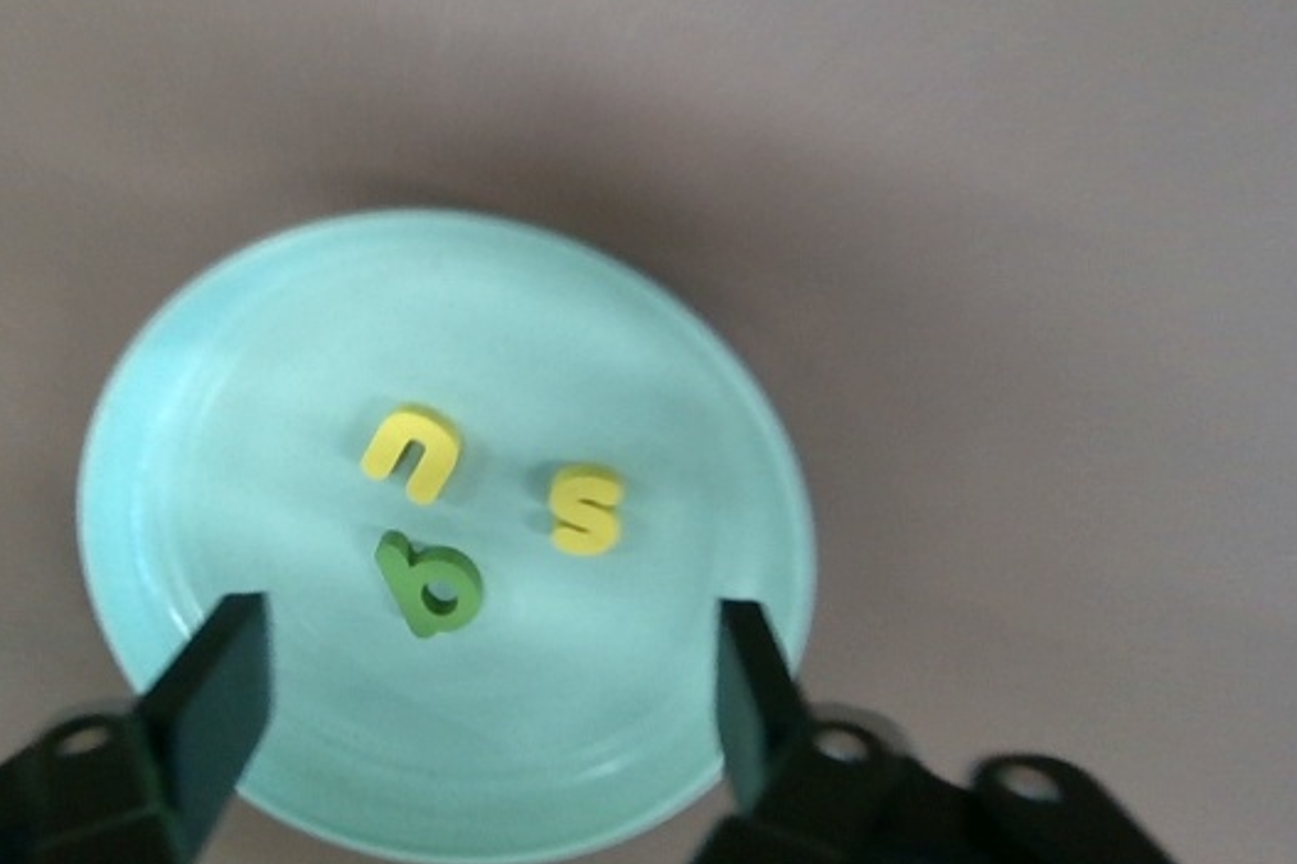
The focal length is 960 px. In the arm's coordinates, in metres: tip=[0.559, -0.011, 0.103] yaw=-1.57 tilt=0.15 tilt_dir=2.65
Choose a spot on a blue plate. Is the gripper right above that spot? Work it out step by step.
Blue plate: at (493, 471)
Going straight down, the gripper lands at: (545, 419)
Offset right in the picture ≈ -0.015 m
Offset up in the picture ≈ -0.016 m
Picture right, in the arm's axes = (cos(yaw), sin(yaw)) = (cos(-1.57), sin(-1.57)) = (0.001, -1.000)
Picture up, in the arm's axes = (-sin(yaw), cos(yaw)) = (1.000, 0.001)
Move = offset right × picture right + offset up × picture up = -0.015 × (0.001, -1.000) + (-0.016) × (1.000, 0.001) = (-0.016, 0.015) m
Target = tip + move = (0.559, -0.011) + (-0.016, 0.015) = (0.543, 0.004) m
Length of the move = √((-0.016)² + 0.015²) = 0.022 m
Lined up (within 0.02 m)? 0.022 ≥ 0.02, so no
